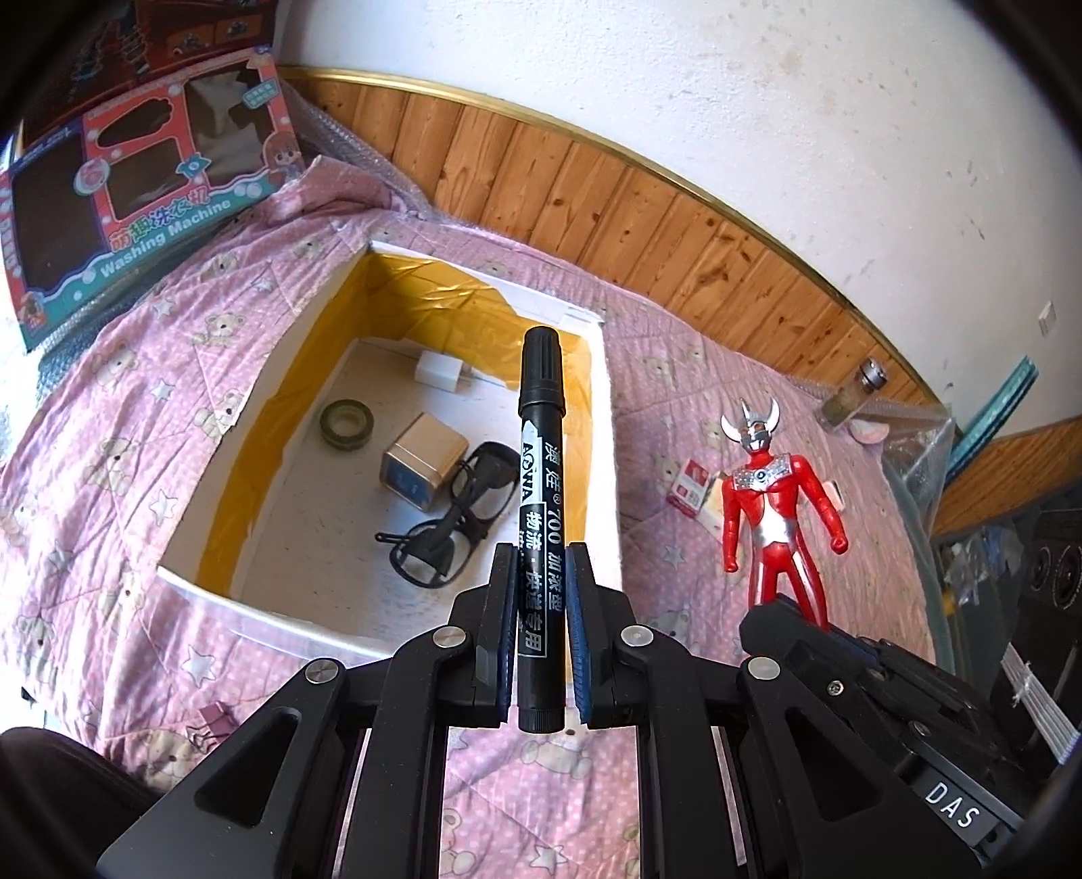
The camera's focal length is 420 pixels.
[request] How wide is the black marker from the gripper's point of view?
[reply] 13 millimeters
